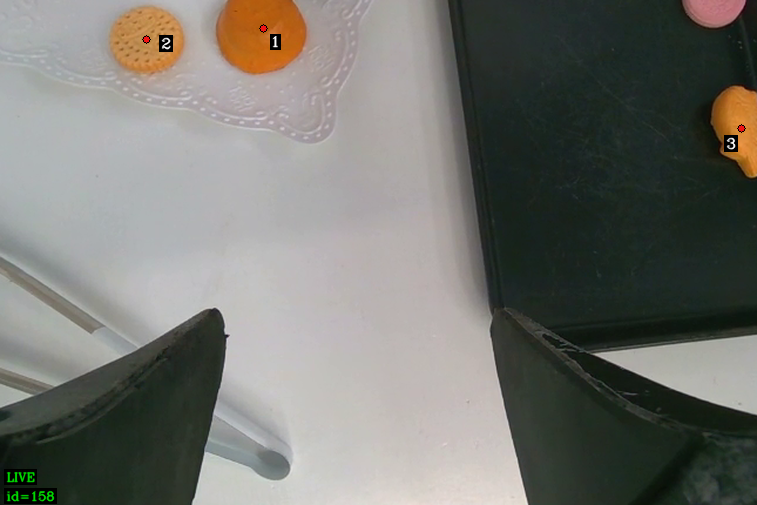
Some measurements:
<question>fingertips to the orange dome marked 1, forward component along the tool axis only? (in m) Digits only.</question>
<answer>0.25</answer>
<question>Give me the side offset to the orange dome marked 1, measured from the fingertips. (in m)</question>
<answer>0.06 left</answer>
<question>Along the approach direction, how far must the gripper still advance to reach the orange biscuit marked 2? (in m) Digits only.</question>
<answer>0.25</answer>
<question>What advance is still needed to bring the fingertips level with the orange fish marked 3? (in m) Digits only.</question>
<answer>0.21</answer>
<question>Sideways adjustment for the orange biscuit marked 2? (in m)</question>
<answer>0.14 left</answer>
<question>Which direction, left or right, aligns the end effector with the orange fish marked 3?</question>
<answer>right</answer>
